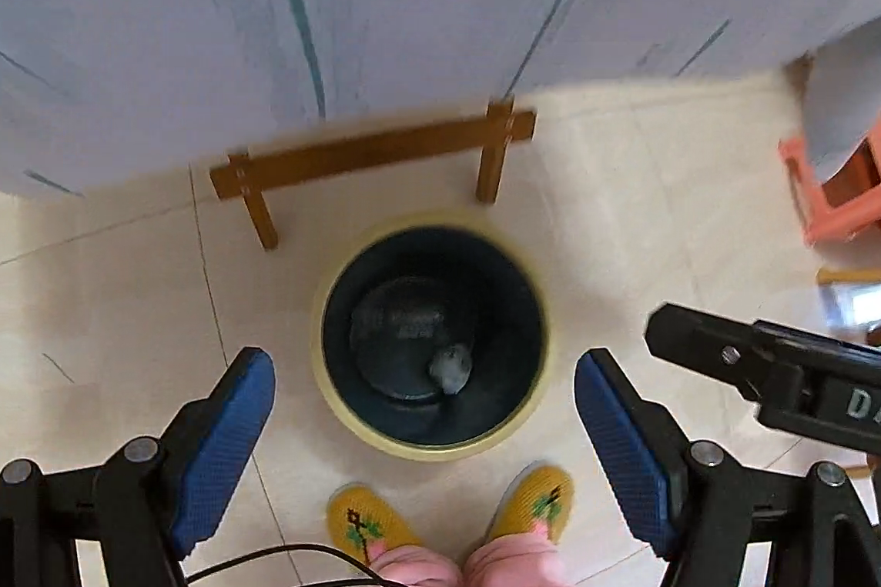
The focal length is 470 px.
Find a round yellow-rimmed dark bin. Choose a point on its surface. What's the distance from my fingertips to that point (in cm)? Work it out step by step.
Where the fingertips would meet: pixel (417, 356), depth ≈ 13.1 cm
Round yellow-rimmed dark bin: pixel (440, 268), depth ≈ 62.1 cm
Ahead = object depth - fingertip depth = 62.1 - 13.1 = 49.0 cm
Right of the fingertips ≈ 2.9 cm
Down from the fingertips ≈ 1.2 cm
Straight-line distance = √(ahead² + right² + down²) = √(49.0² + 2.9² + 1.2²) = 49.1 cm
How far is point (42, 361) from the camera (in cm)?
59.4
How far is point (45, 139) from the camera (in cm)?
13.7
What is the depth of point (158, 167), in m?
0.200
